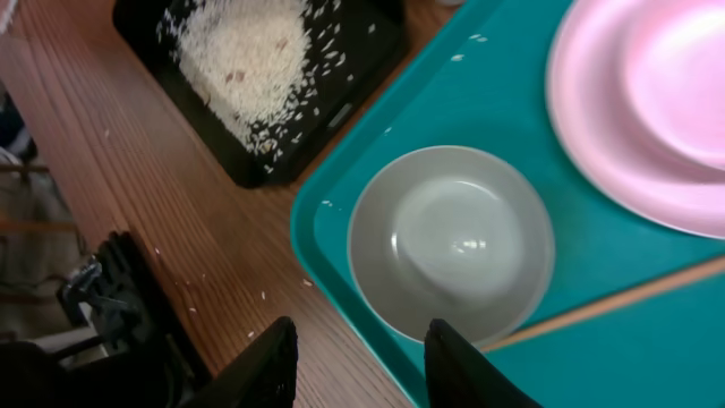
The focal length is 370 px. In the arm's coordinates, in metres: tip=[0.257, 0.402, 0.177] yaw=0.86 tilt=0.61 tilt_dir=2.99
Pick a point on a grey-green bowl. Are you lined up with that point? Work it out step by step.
Grey-green bowl: pixel (451, 245)
Where the gripper would land if it went straight down: (446, 271)
Error right in the image ≈ 0.004 m
Error up in the image ≈ 0.019 m
Image right, in the arm's axes = (cos(yaw), sin(yaw)) = (cos(0.86), sin(0.86)) = (0.652, 0.758)
Image up, in the arm's axes = (-sin(yaw), cos(yaw)) = (-0.758, 0.652)
Move = error right * image right + error up * image up = 0.004 * (0.652, 0.758) + 0.019 * (-0.758, 0.652) = (-0.012, 0.015) m
Goal = tip + move = (0.257, 0.402) + (-0.012, 0.015) = (0.245, 0.417) m
Distance to move = sqrt((-0.012)^2 + 0.015^2) = 0.019 m
Lined up (within 0.02 m)? 0.019 < 0.02, so yes
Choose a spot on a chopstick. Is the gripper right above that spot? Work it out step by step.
Chopstick: pixel (634, 291)
Where the gripper would land if it went straight down: (446, 271)
Error right in the image ≈ 0.112 m
Error up in the image ≈ -0.008 m
Image right, in the arm's axes = (cos(yaw), sin(yaw)) = (cos(0.86), sin(0.86)) = (0.652, 0.758)
Image up, in the arm's axes = (-sin(yaw), cos(yaw)) = (-0.758, 0.652)
Move = error right * image right + error up * image up = 0.112 * (0.652, 0.758) + (-0.008) * (-0.758, 0.652) = (0.079, 0.080) m
Goal = tip + move = (0.257, 0.402) + (0.079, 0.080) = (0.336, 0.482) m
Distance to move = sqrt(0.079^2 + 0.080^2) = 0.112 m
Lined up (within 0.02 m)? 0.112 >= 0.02, so no
